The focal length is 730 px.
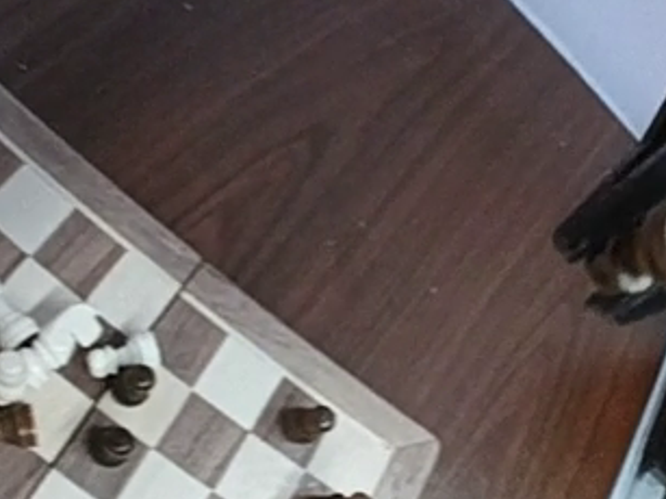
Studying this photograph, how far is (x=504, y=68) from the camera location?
0.516 metres

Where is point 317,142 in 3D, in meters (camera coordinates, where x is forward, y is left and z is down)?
(0.409, 0.009, -0.060)

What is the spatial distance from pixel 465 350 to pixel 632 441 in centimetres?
14.0

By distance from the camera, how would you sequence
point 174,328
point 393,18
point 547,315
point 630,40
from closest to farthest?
point 174,328
point 547,315
point 393,18
point 630,40

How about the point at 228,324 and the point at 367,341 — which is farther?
the point at 367,341

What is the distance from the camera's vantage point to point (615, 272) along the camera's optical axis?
0.403 feet

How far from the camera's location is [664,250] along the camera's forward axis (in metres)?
0.108

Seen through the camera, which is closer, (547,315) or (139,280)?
(139,280)

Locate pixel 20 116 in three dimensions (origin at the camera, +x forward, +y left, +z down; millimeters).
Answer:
(305, 141, -57)

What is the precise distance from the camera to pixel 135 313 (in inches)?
11.76

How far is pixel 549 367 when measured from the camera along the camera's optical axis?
426 mm

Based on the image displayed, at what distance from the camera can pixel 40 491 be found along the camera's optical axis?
25.4 centimetres

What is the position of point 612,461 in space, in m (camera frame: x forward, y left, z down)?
(0.422, -0.172, 0.135)

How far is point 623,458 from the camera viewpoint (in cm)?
42.6

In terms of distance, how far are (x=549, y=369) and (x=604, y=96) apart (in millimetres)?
305

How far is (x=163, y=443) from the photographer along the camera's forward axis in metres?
0.283

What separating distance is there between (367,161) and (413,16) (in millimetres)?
136

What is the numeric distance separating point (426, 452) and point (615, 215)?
236mm

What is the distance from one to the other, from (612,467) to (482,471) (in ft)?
0.343

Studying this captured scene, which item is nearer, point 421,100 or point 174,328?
point 174,328

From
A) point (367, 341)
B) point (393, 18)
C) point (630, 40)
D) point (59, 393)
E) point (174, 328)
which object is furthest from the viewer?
point (630, 40)

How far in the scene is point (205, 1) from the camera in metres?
0.408

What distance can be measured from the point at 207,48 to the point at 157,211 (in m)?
0.107
